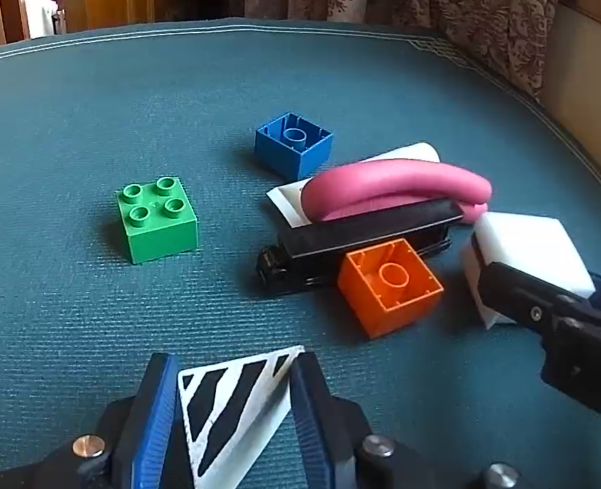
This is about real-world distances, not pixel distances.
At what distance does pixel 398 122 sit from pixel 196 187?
17.0 centimetres

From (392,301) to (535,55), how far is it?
39.8cm

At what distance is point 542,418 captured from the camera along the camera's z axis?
0.498 ft

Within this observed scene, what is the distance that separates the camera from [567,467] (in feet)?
0.44

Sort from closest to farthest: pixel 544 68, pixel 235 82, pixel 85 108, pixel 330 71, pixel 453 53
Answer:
pixel 85 108 → pixel 235 82 → pixel 330 71 → pixel 544 68 → pixel 453 53

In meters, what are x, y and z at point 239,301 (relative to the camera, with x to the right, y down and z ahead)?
(-0.025, 0.024, 0.174)

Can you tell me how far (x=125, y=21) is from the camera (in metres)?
0.56

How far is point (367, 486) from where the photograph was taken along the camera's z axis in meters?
0.07

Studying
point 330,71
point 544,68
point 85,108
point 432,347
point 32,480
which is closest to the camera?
point 32,480

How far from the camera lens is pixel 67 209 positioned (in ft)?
0.64

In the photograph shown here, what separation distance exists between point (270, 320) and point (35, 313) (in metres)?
0.10

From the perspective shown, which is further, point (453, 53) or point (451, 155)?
point (453, 53)

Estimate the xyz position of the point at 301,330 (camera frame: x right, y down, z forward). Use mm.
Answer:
(1, 34, 168)

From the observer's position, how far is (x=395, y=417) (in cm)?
14.7

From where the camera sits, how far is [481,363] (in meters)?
0.17

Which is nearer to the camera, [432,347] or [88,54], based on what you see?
[432,347]

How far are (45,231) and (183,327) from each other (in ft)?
0.30

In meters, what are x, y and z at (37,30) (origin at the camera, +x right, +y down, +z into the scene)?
(-1.581, -1.380, 2.032)

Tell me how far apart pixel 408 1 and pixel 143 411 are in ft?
2.03

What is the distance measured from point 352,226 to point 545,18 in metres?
0.39

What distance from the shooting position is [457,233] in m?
0.23

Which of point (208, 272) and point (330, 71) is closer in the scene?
point (208, 272)

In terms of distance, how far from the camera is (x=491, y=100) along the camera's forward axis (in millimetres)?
389
